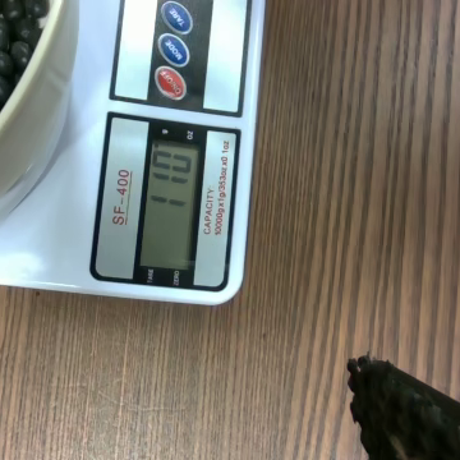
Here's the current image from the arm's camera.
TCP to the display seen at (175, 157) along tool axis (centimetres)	9
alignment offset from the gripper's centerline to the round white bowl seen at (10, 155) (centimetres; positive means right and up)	(-4, 5)
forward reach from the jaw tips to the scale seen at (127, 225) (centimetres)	8
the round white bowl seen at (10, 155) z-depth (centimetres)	10
